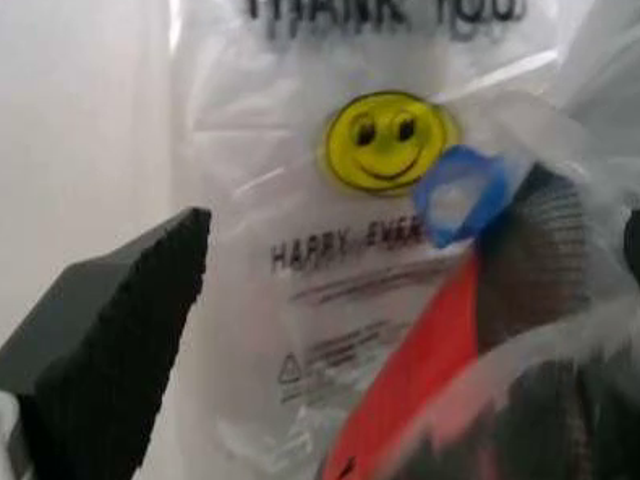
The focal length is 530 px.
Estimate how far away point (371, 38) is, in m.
0.401
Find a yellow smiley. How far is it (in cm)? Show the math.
Pixel: (386, 137)
Opposite edges: (342, 181), (423, 102)
Size in the image = sqrt((423 - 342)^2 + (181 - 102)^2) = 113 px
Physical size ≈ 8.5 cm
Depth = focal length * physical size / size in the image = 530 * 8.5 / 113 = 39.9 cm
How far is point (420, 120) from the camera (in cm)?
43.1
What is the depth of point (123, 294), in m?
0.093
